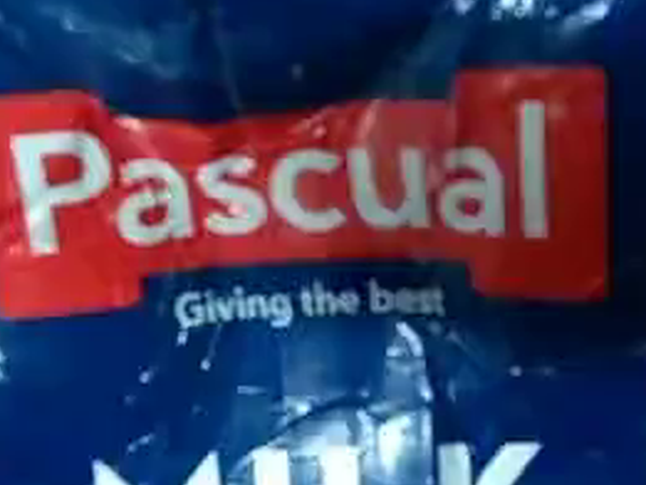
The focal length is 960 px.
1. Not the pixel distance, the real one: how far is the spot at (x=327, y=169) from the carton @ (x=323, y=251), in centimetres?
Roughly 0.7 cm
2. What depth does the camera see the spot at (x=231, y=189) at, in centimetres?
Roughly 8.3 cm
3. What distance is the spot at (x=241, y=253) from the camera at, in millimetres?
Roughly 84 mm
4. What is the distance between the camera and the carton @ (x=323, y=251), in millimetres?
Roughly 83 mm
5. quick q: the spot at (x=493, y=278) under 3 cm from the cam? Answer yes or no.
No
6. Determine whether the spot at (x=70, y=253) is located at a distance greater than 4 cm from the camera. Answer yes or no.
Yes
